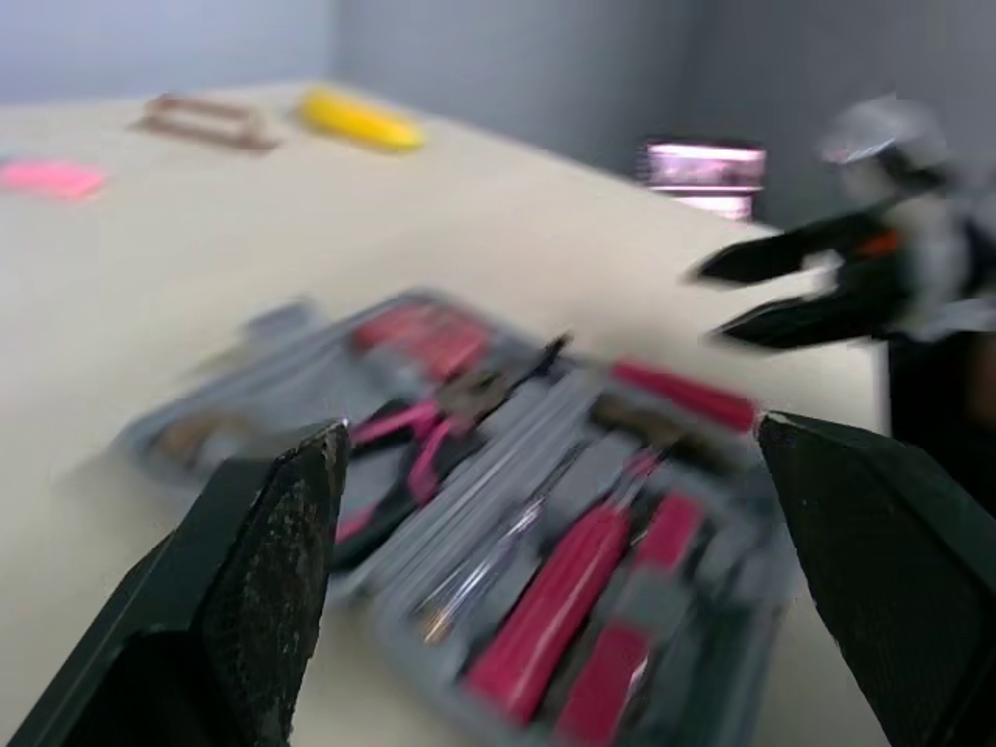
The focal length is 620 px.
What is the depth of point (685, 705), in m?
0.200
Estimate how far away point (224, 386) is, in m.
0.268
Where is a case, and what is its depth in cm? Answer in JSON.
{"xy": [704, 607], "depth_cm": 23.0}
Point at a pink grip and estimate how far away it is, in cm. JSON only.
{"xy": [509, 676], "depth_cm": 18.6}
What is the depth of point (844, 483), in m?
0.079
